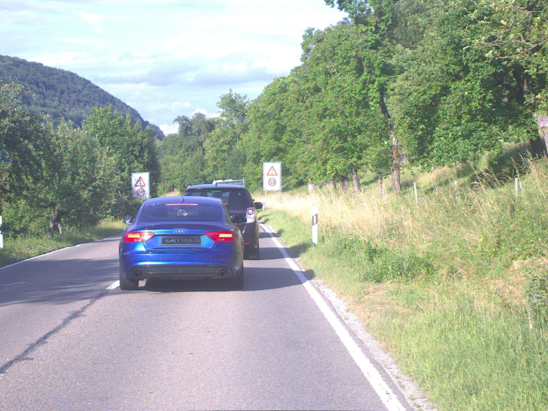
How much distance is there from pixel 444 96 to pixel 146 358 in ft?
93.4

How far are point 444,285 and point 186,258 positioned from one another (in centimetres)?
368

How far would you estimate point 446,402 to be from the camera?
828 cm

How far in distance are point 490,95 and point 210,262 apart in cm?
2115

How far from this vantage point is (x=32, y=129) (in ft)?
133

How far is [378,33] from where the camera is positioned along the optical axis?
141 feet

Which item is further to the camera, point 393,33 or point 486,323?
point 393,33

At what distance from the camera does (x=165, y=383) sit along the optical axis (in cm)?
918

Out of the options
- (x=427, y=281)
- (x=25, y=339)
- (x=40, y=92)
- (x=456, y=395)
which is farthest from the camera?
(x=40, y=92)

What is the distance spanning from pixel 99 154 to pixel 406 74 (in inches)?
910

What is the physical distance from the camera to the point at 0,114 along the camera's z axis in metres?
39.8

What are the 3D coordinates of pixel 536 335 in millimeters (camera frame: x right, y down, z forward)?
(1997, 984, 8950)

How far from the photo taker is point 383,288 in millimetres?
16104

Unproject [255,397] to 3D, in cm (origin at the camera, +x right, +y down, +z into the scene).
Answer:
(-13, 139, 856)

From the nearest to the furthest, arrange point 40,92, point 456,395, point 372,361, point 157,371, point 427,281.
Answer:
point 456,395
point 157,371
point 372,361
point 427,281
point 40,92

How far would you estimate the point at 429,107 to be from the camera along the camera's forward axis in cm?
3825

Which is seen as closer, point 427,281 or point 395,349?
point 395,349

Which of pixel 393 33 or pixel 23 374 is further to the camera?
pixel 393 33

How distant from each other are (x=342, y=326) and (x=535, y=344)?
4016 mm

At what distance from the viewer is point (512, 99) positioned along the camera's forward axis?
1499 inches

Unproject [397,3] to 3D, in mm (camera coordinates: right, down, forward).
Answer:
(4439, -7197, 42117)

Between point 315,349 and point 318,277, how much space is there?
9.08 m

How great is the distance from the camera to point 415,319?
13442 mm
